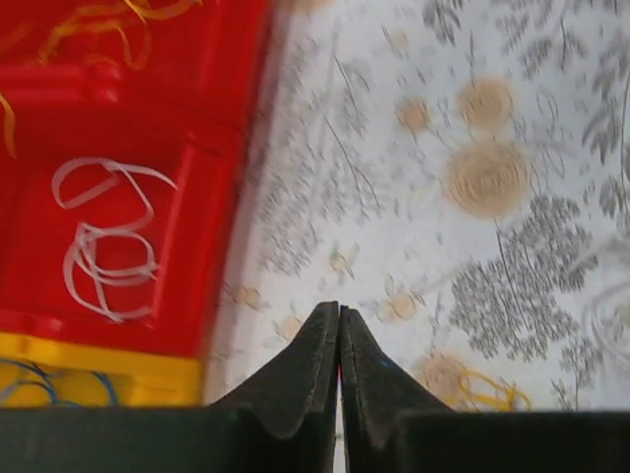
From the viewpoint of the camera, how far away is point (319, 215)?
292mm

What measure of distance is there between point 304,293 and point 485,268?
0.095m

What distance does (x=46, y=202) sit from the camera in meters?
0.353

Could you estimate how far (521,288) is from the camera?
0.249 meters

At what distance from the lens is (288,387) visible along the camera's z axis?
0.086 meters

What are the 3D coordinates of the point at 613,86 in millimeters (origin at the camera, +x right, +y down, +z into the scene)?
(150, -75, 258)

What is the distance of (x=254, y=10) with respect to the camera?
0.981 ft

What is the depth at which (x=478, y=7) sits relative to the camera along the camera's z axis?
0.291 m

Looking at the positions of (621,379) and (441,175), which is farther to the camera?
(441,175)

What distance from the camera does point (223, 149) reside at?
281 millimetres

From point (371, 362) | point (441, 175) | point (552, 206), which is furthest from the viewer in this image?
point (441, 175)

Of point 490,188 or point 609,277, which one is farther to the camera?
point 490,188

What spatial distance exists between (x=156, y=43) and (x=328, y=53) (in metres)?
0.119

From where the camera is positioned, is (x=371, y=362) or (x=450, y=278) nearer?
(x=371, y=362)

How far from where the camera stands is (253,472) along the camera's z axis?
3.5 centimetres

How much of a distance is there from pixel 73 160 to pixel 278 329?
0.575 ft

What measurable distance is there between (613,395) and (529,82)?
16.0 centimetres

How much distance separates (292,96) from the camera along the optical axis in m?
0.316

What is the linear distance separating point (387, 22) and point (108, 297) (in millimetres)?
231

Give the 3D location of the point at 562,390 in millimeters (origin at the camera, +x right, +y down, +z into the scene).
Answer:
(113, 71, 232)

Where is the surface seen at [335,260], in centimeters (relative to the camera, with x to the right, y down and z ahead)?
(1.1, 1.3, 28.2)

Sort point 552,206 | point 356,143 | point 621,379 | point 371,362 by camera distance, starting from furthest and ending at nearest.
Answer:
point 356,143 → point 552,206 → point 621,379 → point 371,362

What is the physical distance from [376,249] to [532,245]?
0.078 meters
